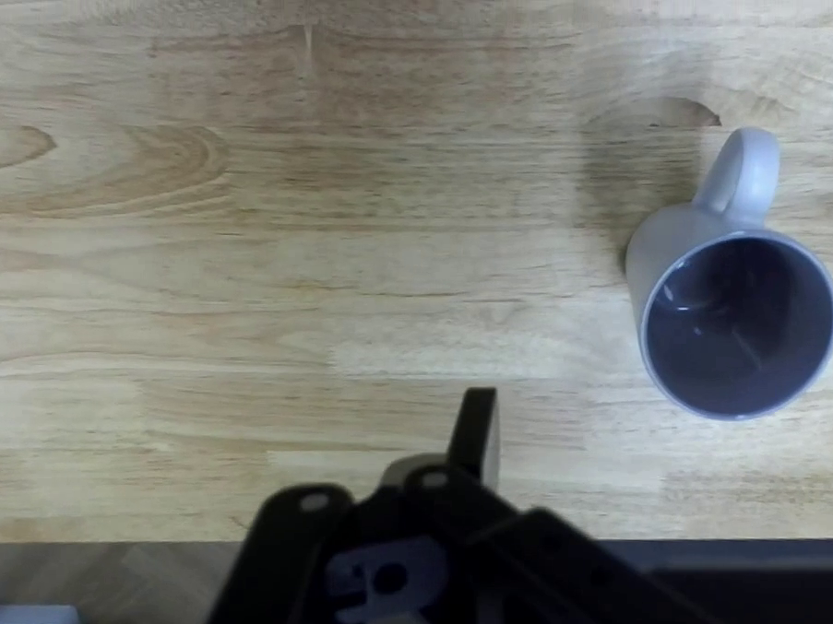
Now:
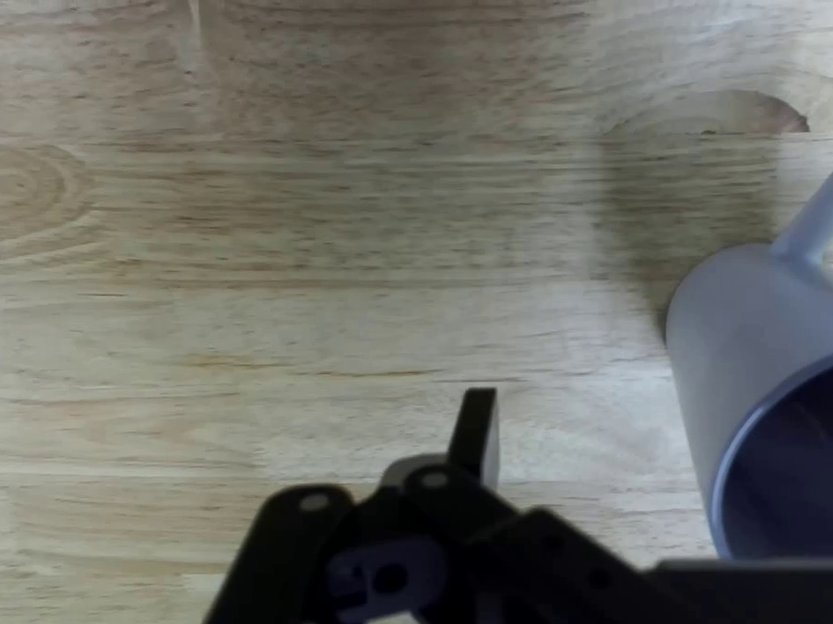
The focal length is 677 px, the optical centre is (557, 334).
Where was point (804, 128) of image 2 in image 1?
[718, 123]
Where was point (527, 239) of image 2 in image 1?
[529, 197]
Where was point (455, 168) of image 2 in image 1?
[480, 147]
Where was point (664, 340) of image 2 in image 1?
[624, 272]
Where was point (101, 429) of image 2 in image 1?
[217, 335]
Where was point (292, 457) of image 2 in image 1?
[355, 358]
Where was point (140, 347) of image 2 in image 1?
[250, 273]
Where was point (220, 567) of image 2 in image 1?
[295, 445]
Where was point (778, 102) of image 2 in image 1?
[700, 106]
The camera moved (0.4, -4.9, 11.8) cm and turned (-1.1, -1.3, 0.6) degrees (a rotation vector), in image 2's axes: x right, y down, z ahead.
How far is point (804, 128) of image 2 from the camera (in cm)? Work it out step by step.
Same point in image 1: (718, 123)
Lens distortion: small
With the camera's turn undone = (718, 123) rotated by (1.1, 1.3, -0.6) degrees = (733, 106)
Parallax in x = 733 - 804 = -71 px
Pixels from centre = 733 - 557 = 176 px
Depth = (focal length * move right - pixels from centre * move ahead) / parallax = (677 * 0.4 - 176 * 11.8) / (-71) = (270.8 - 2076.8) / (-71) = -1806 / (-71) = 25.4 cm
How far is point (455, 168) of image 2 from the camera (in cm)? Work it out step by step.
Same point in image 1: (480, 147)
Lens distortion: small
With the camera's turn undone = (480, 147) rotated by (1.1, 1.3, -0.6) degrees = (493, 134)
Parallax in x = 493 - 455 = 38 px
Pixels from centre = 493 - 557 = -64 px
Depth = (focal length * move right - pixels from centre * move ahead) / parallax = (677 * 0.4 - (-64) * 11.8) / 38 = (270.8 - (-755.2)) / 38 = 1026 / 38 = 27.0 cm
